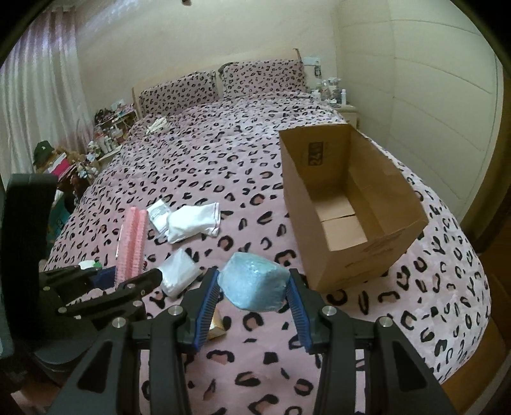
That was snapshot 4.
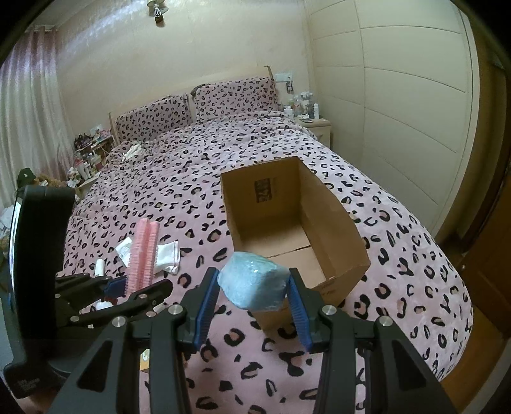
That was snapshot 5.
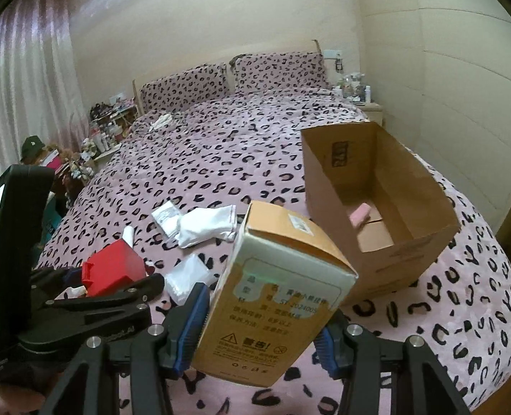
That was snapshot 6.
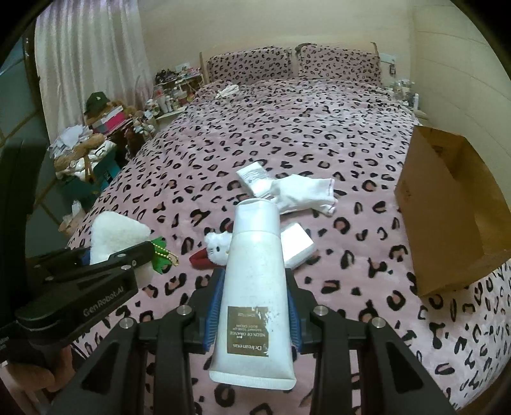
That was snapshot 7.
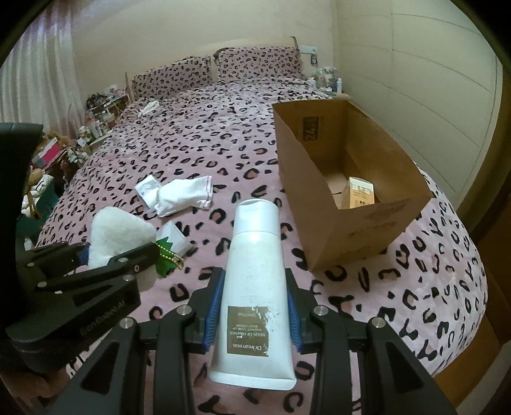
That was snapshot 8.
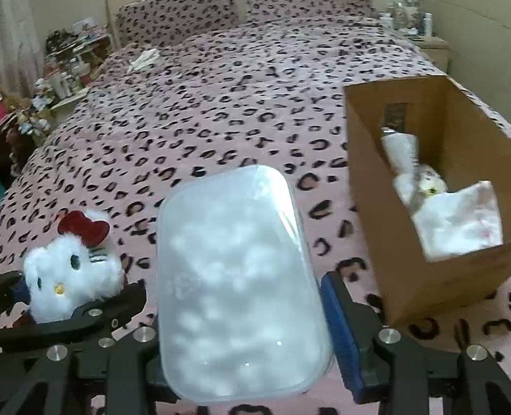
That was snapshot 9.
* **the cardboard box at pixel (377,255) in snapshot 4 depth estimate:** 20.1 centimetres.
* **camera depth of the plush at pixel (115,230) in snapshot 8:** 12.6 centimetres.
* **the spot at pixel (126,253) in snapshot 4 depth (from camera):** 14.7 centimetres.
